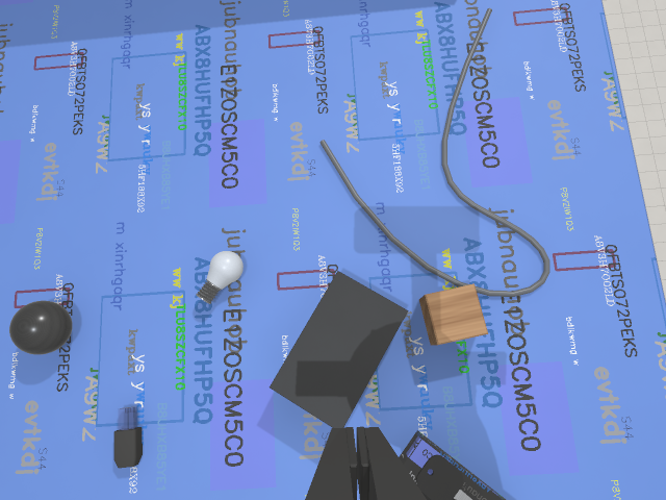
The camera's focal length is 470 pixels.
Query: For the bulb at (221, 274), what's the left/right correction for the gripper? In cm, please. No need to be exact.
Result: left: 8
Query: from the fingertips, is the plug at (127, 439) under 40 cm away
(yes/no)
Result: Yes.
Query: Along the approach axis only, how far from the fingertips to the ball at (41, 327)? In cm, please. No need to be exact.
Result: 19
